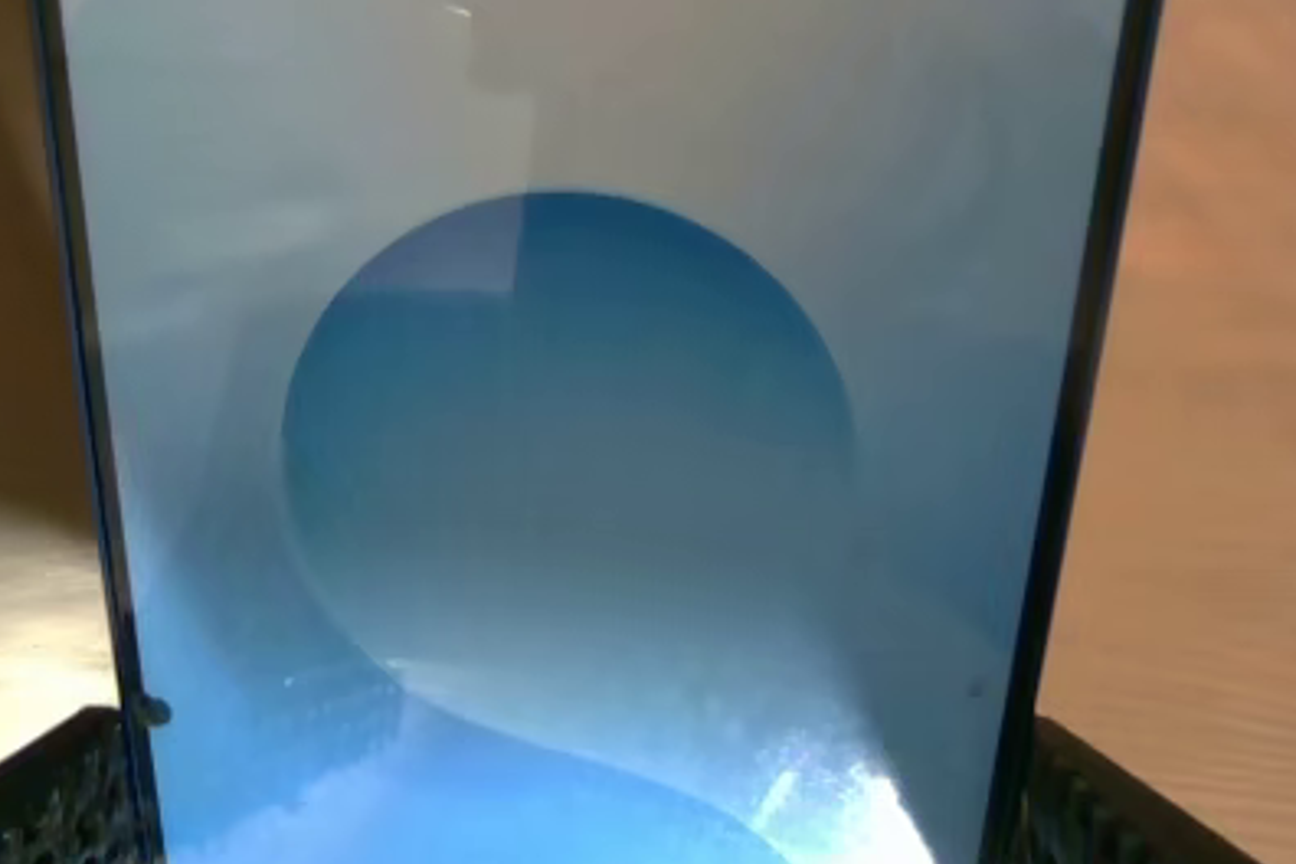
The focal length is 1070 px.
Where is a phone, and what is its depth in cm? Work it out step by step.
Position in the image: (594, 112)
Opposite edges: (86, 395), (1088, 395)
Size in pixels = 1088 − 86 = 1002 px
Real size ≈ 7.6 cm
Distance from the camera = focal length × real size ÷ size in pixels = 1070 × 7.6 ÷ 1002 = 8.1 cm
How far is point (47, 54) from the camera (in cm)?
7.4
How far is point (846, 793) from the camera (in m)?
0.090
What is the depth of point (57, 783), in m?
0.079
